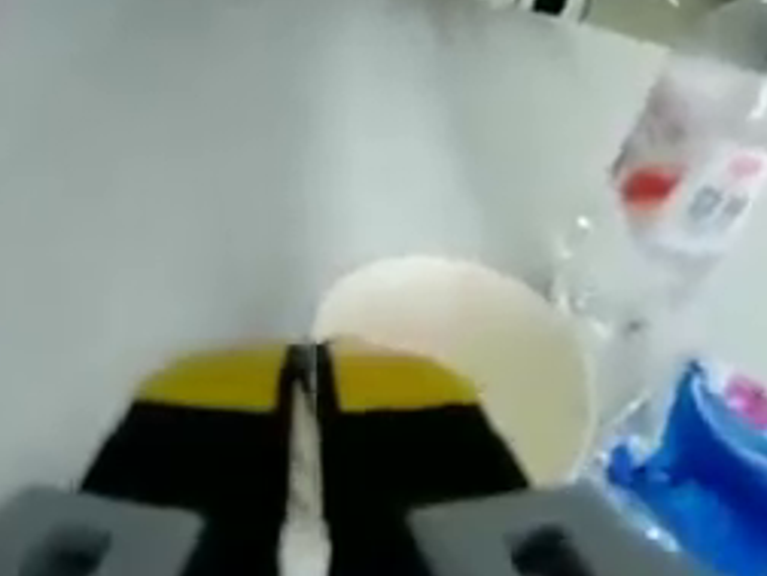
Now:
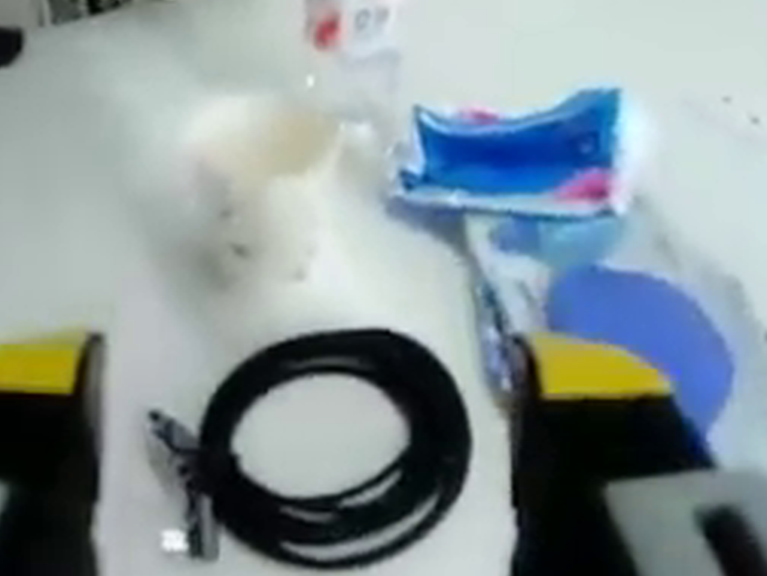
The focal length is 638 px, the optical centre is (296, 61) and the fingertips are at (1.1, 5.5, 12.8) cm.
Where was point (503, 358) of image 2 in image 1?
out of view
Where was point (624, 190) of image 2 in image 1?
out of view
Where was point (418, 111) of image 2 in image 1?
[693, 370]
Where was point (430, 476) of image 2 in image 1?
out of view
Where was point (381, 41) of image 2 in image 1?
[712, 241]
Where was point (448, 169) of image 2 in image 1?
[677, 479]
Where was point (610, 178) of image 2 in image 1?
out of view
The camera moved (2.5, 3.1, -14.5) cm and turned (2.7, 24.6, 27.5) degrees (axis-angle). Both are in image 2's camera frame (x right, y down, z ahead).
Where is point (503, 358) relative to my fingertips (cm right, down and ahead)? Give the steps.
In image 1: out of view, so can't triangulate
Depth ≈ 24.0 cm
Right of the camera ≈ 8.8 cm
Down from the camera ≈ 12.6 cm
From the fingertips = (right, down, depth) - fingertips = (8.8, 12.6, 24.0) - (1.1, 5.5, 12.8) = (7.7, 7.1, 11.2) cm
Is that point where the fingertips would close? no
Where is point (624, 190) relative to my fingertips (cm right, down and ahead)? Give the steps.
In image 1: out of view, so can't triangulate
Depth ≈ 27.7 cm
Right of the camera ≈ 16.0 cm
Down from the camera ≈ 6.3 cm
From the fingertips = (right, down, depth) - fingertips = (16.0, 6.3, 27.7) - (1.1, 5.5, 12.8) = (14.9, 0.8, 14.9) cm
Is that point where the fingertips would close? no
